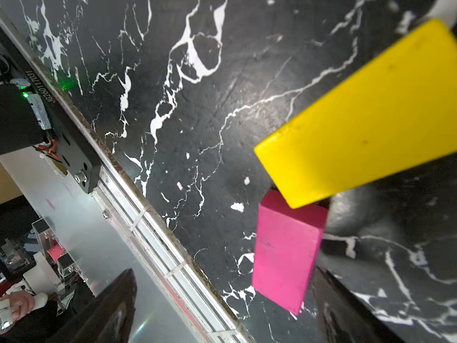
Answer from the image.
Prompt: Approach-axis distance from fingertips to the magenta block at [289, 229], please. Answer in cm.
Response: About 0.7 centimetres.

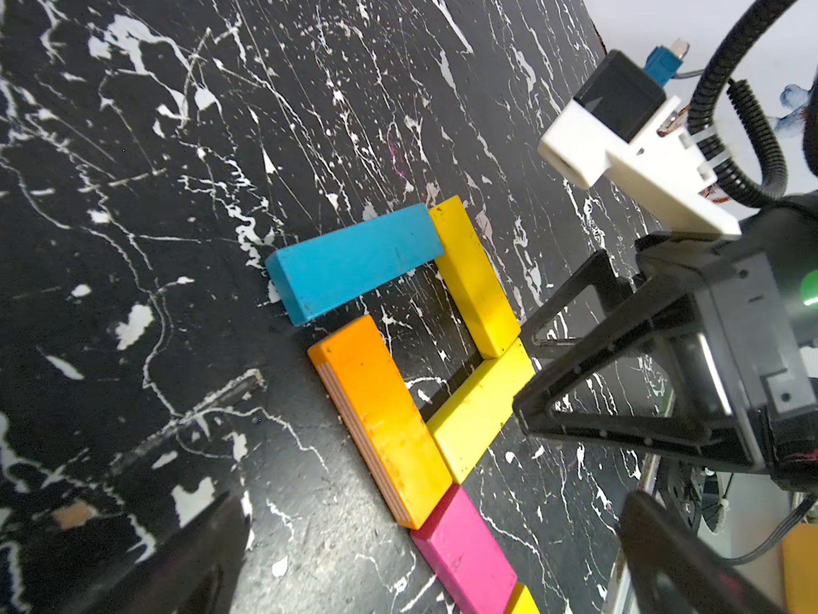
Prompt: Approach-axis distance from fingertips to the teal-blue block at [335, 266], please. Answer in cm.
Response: About 9.1 centimetres.

